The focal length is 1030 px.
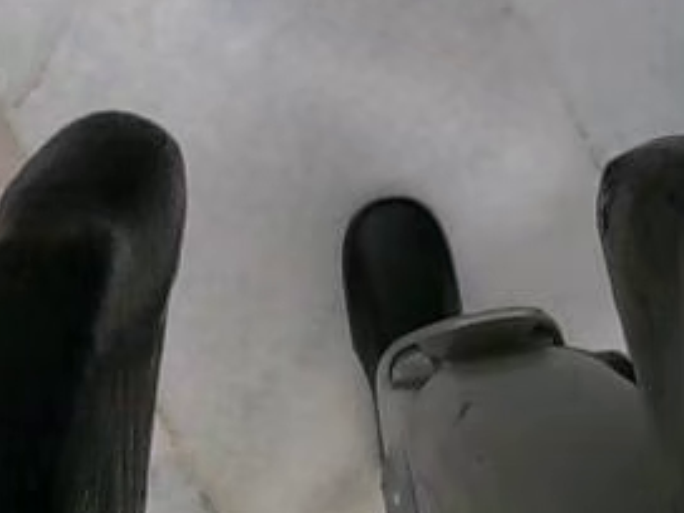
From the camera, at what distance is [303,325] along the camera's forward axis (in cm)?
65.3

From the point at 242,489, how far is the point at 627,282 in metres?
0.588

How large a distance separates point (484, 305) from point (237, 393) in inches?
6.48

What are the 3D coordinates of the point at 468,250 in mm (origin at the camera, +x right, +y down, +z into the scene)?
(80, -5, 651)

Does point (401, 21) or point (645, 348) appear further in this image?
point (401, 21)

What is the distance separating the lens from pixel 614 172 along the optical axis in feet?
0.352

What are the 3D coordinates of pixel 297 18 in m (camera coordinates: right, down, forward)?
(-0.028, -0.149, 0.629)

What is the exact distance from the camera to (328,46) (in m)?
0.631

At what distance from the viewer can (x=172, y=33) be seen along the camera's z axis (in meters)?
0.628

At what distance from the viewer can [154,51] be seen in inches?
24.78

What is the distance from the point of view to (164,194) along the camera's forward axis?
0.096 metres

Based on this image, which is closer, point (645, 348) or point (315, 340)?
point (645, 348)

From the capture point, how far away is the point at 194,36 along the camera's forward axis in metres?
0.629

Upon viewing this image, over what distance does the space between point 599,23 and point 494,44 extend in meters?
0.068

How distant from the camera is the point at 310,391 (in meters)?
0.658

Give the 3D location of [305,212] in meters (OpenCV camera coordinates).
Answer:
(-0.023, -0.028, 0.645)

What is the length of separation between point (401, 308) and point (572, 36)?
0.204 metres

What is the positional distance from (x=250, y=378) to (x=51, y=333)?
1.954 feet

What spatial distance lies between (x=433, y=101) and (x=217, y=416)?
0.787 feet

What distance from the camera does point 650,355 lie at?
0.099 m
